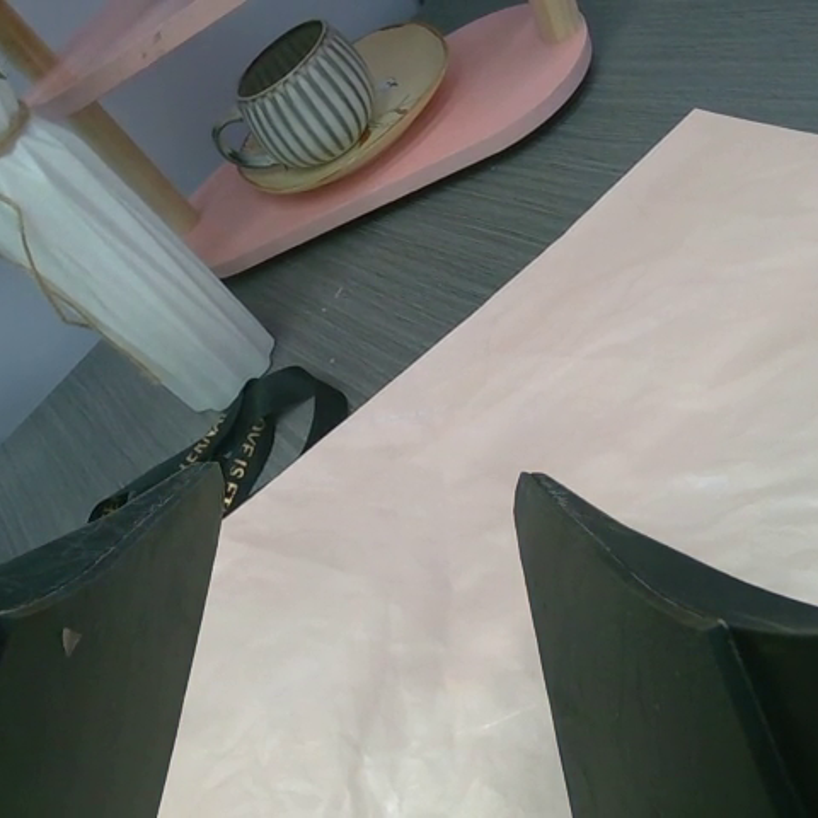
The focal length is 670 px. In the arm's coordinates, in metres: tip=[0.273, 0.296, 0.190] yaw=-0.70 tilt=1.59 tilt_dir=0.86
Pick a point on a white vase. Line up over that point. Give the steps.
White vase: pixel (104, 254)
Going straight down, the gripper lands at: (575, 702)
Offset right in the image ≈ -0.185 m
Offset up in the image ≈ 0.231 m
Image right, in the arm's axes = (cos(yaw), sin(yaw)) = (cos(-0.70), sin(-0.70)) = (0.765, -0.644)
Image up, in the arm's axes = (-sin(yaw), cos(yaw)) = (0.644, 0.765)
Move = offset right · image right + offset up · image up = -0.185 · (0.765, -0.644) + 0.231 · (0.644, 0.765) = (0.007, 0.296) m
New position = tip + move = (0.273, 0.296) + (0.007, 0.296) = (0.280, 0.592) m
Length of the move = √(0.007² + 0.296²) = 0.296 m
Lined up before moving (within 0.02 m)? 0.296 ≥ 0.02, so no
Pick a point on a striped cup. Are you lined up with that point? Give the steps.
Striped cup: pixel (309, 89)
Going straight down, the gripper lands at: (575, 702)
Offset right in the image ≈ -0.079 m
Offset up in the image ≈ 0.390 m
Image right, in the arm's axes = (cos(yaw), sin(yaw)) = (cos(-0.70), sin(-0.70)) = (0.765, -0.644)
Image up, in the arm's axes = (-sin(yaw), cos(yaw)) = (0.644, 0.765)
Move = offset right · image right + offset up · image up = -0.079 · (0.765, -0.644) + 0.390 · (0.644, 0.765) = (0.191, 0.349) m
New position = tip + move = (0.273, 0.296) + (0.191, 0.349) = (0.464, 0.645) m
Length of the move = √(0.191² + 0.349²) = 0.398 m
Lined up (within 0.02 m)? 0.398 ≥ 0.02, so no
